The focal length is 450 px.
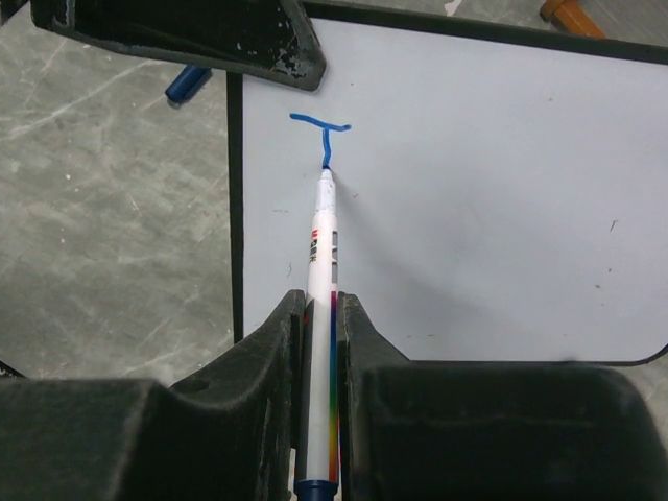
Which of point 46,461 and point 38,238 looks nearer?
point 46,461

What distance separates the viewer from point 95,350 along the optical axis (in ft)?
0.973

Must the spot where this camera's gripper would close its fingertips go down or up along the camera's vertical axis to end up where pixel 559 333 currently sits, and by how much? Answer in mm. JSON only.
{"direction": "down", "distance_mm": 36}

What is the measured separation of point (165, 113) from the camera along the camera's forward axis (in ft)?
1.081

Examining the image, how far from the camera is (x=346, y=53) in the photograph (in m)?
0.165

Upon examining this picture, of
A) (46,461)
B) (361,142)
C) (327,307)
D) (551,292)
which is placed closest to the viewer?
(46,461)

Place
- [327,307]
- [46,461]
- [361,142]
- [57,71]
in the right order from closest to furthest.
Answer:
[46,461] < [327,307] < [361,142] < [57,71]

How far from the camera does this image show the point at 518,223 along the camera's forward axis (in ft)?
0.735

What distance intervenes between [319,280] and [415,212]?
0.290ft

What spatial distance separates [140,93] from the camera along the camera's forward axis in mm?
329

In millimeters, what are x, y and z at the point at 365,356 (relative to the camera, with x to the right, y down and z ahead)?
(6, 21, 92)

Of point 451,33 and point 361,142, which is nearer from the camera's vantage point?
point 451,33

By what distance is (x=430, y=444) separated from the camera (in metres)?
0.032

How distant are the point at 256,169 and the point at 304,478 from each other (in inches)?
5.23

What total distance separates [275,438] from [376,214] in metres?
0.148

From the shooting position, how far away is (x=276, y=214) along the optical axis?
0.704 ft

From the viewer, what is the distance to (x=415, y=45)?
0.538 ft

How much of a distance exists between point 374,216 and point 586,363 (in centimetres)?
21.0

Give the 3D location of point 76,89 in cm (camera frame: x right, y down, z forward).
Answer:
(-18.3, -11.5, 32.2)

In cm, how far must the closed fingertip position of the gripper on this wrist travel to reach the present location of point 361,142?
7.7

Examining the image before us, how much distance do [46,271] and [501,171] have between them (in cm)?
28.7

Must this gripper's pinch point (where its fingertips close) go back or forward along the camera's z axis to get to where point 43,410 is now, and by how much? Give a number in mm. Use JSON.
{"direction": "back", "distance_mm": 115}

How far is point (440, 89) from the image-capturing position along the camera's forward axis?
6.94 inches

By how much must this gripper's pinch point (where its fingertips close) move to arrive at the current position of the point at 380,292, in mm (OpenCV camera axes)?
(29, 6, 106)

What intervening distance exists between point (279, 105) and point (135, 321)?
0.197m

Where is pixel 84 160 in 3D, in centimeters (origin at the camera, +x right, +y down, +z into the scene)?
(-17.3, -6.3, 31.5)

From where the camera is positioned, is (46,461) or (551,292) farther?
(551,292)
